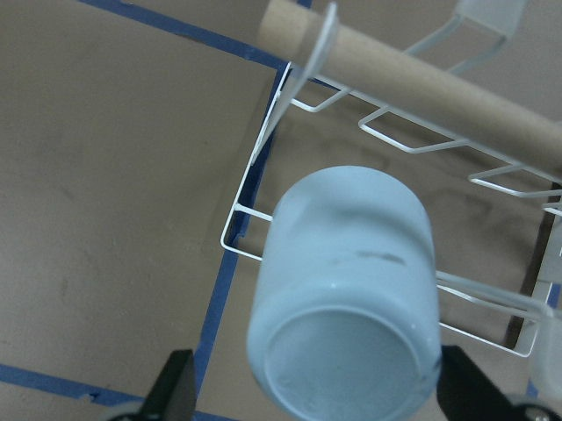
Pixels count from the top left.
### Please report the left/right offset of the light-blue IKEA cup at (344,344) from the gripper. (Unit: cm)
Right by 0.6 cm

### how much to nudge the hand left or right for the wooden rod
(Unit: cm)
Right by 0.9 cm

### Checking: how far is the light-blue IKEA cup from my camera right now?
(A) 6.6 cm
(B) 11.5 cm
B

